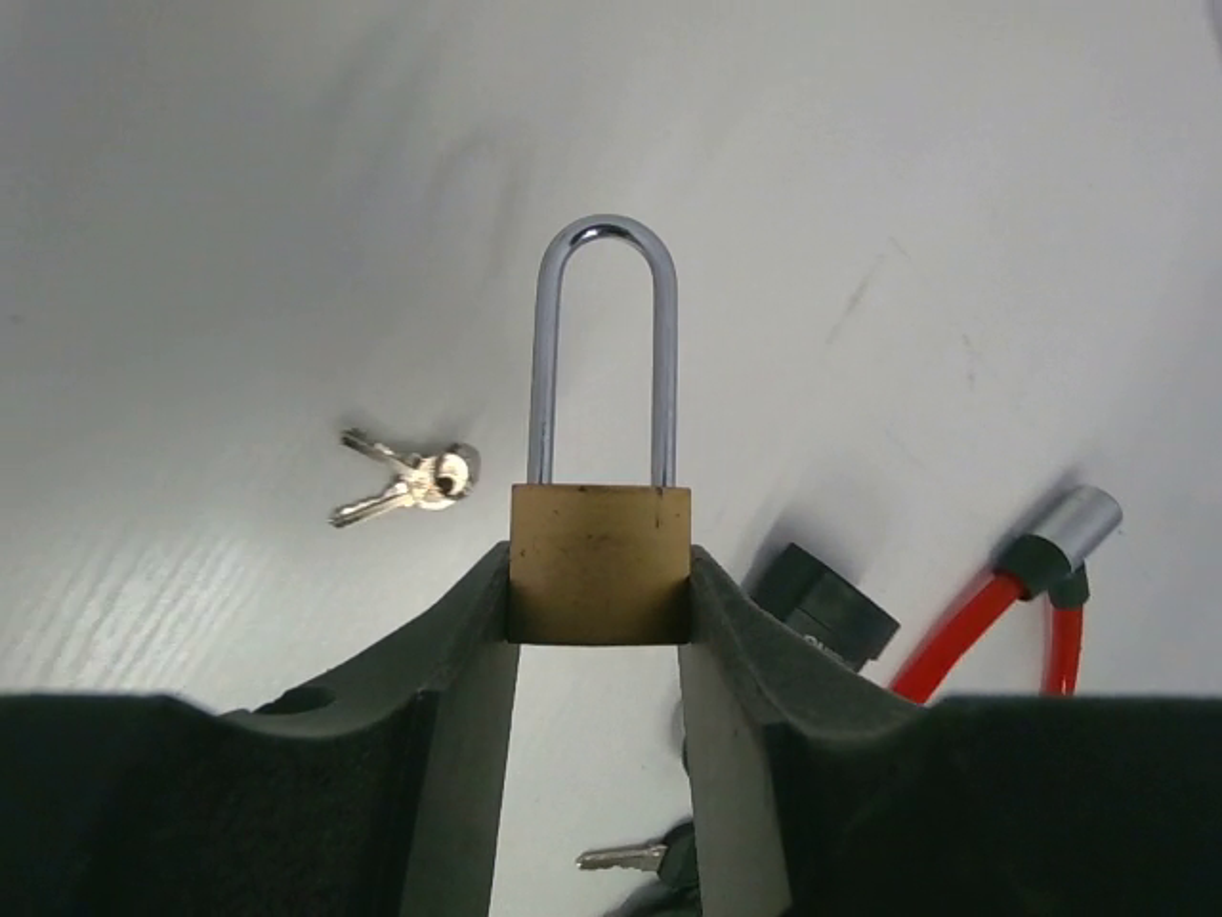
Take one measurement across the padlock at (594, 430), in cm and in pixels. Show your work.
Real span ≈ 2.8 cm
Edges: (529, 428), (674, 433)
Span in the image = √((674 - 529)² + (433 - 428)²) = 145 px
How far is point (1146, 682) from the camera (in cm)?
45.4
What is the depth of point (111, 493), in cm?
15.8
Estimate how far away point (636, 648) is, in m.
0.242
